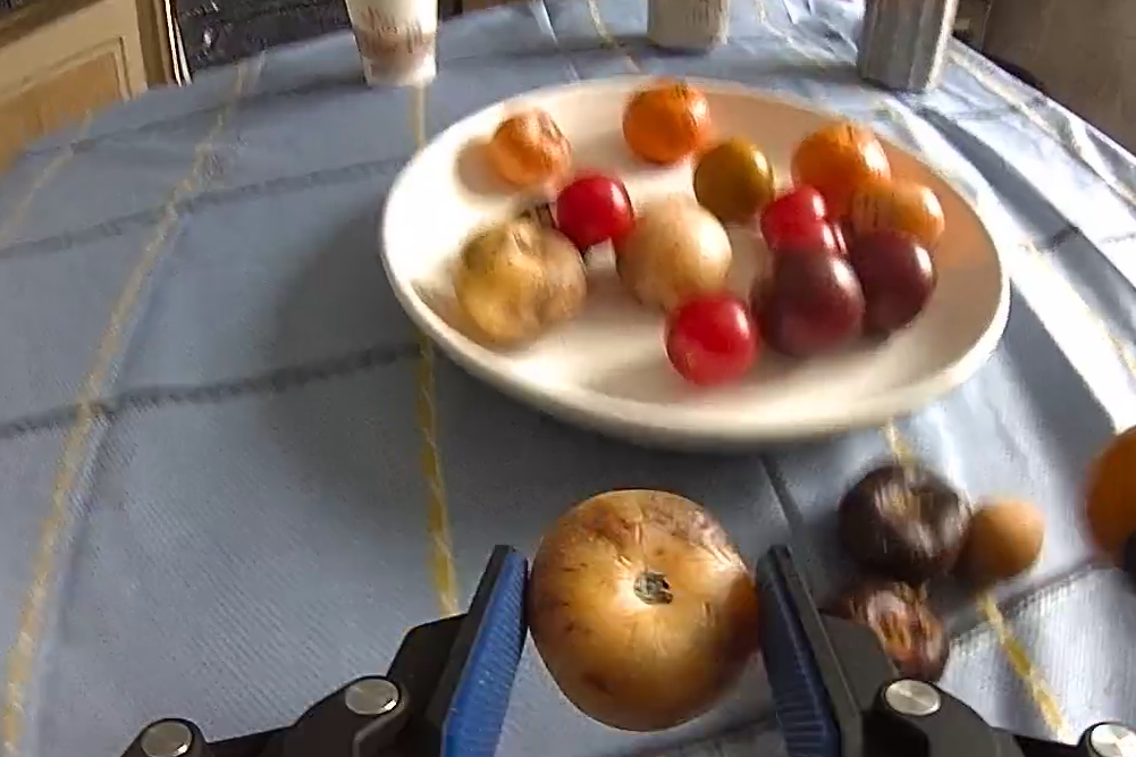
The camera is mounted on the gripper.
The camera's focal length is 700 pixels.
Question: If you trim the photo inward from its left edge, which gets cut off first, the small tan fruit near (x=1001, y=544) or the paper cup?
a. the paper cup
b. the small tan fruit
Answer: a

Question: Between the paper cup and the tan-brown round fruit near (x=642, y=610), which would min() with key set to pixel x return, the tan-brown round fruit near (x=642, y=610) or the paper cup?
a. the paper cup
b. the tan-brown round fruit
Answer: a

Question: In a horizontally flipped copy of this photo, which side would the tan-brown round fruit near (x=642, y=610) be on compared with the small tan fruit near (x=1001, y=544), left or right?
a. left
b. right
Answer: b

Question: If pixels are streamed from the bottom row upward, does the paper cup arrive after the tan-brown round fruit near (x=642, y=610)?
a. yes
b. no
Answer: a

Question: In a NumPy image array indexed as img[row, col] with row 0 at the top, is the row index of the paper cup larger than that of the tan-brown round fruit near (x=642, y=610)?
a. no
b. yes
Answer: a

